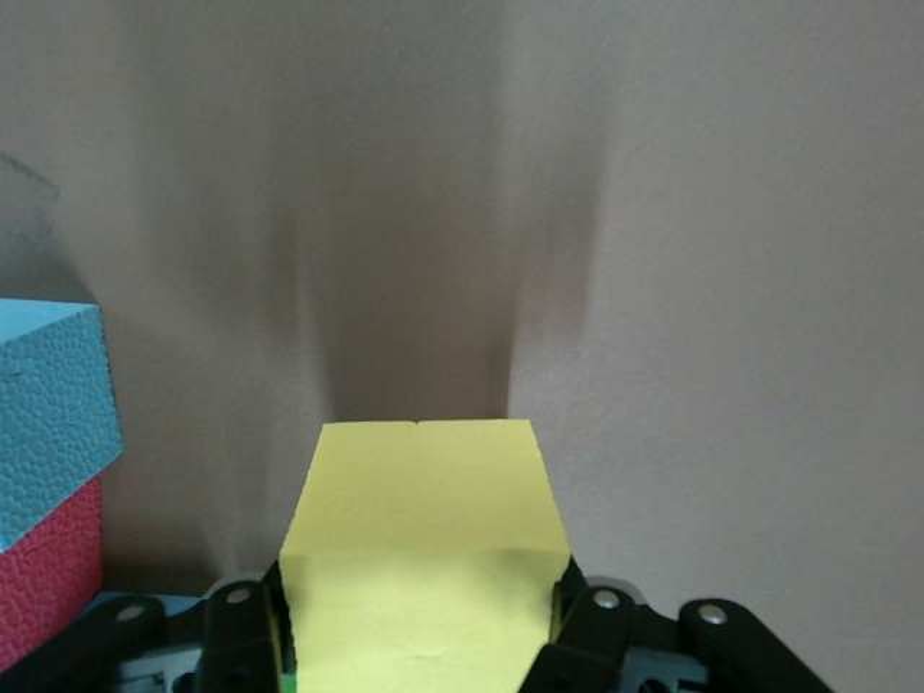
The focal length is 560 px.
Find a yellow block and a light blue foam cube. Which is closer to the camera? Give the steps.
Yellow block: at (425, 555), depth ≈ 11.1 cm
Light blue foam cube: at (59, 422), depth ≈ 18.1 cm
Depths: 11.1 < 18.1
Closer to the camera: yellow block
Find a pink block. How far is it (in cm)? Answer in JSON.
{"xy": [52, 569], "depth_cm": 20.1}
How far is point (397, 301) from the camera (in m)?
0.193
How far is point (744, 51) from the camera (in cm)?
16.5
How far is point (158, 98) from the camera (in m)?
0.173
